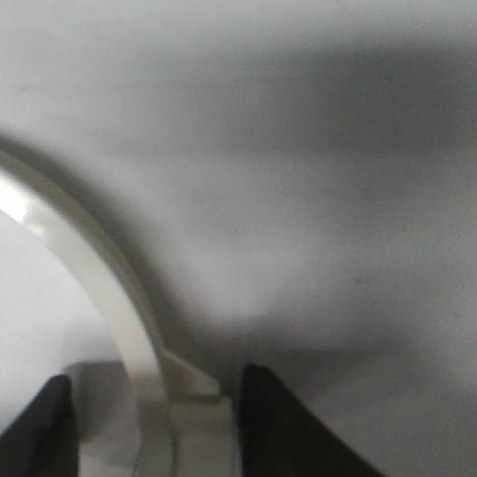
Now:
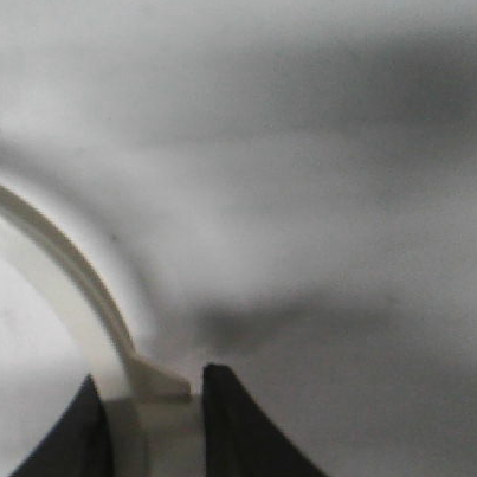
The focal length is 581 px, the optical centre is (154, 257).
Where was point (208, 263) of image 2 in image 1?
[147, 230]
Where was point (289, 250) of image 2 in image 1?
[236, 220]
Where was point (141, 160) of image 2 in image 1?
[76, 109]
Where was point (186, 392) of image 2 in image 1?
on the gripper
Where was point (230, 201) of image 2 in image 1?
[174, 162]
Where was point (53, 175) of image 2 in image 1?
out of view
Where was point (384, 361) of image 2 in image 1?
[331, 346]
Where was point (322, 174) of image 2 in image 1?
[276, 137]
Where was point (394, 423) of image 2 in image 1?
[339, 413]
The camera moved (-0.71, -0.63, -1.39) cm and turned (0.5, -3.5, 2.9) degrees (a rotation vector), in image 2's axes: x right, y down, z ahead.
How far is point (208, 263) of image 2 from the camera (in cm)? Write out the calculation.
In image 1: (147, 230)
Lens distortion: small
Without the rotation = (147, 230) rotated by (-0.5, 3.5, -2.9) degrees = (181, 235)
Parallax in y = 235 - 263 = -28 px
Pixels from centre = 235 - 257 = -22 px
Depth = (focal length * move down - pixels from centre * move ahead) / parallax = (581 * (-0.63) - (-22) * (-1.39)) / (-28) = (-366.03 - 30.58) / (-28) = -396.61 / (-28) = 14.2 cm
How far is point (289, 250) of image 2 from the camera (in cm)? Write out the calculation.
In image 1: (236, 220)
Lens distortion: small
Without the rotation = (236, 220) rotated by (-0.5, 3.5, -2.9) degrees = (271, 220)
Parallax in y = 220 - 250 = -30 px
Pixels from centre = 220 - 257 = -37 px
Depth = (focal length * move down - pixels from centre * move ahead) / parallax = (581 * (-0.63) - (-37) * (-1.39)) / (-30) = (-366.03 - 51.43) / (-30) = -417.46 / (-30) = 13.9 cm
